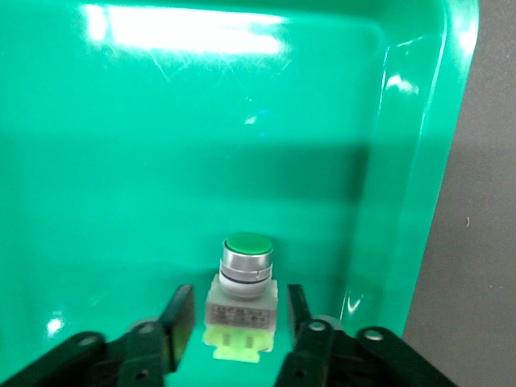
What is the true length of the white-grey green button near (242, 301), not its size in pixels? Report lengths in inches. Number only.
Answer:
2.6
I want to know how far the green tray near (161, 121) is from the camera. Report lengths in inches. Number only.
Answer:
6.2
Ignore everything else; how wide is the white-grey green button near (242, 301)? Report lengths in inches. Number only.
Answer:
1.4
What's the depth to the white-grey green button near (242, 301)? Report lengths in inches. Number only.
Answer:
6.0
